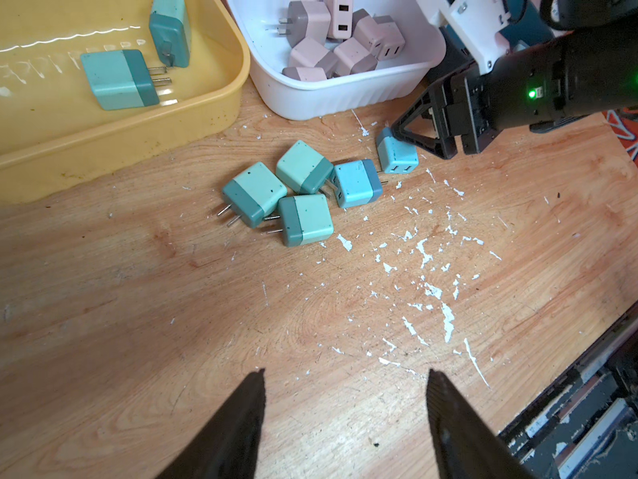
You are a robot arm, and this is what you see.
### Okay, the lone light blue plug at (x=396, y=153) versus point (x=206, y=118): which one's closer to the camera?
I'd say point (x=206, y=118).

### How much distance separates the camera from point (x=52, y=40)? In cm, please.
Roughly 26.7cm from the viewpoint.

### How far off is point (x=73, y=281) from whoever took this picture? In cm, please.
Point (x=73, y=281) sits about 22.5cm away.

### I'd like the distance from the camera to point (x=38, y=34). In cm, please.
Around 26.0cm.

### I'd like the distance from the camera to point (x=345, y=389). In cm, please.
24.5cm or so.

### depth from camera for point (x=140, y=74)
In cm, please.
I'd say 25.1cm.

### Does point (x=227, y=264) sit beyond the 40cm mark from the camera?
No.

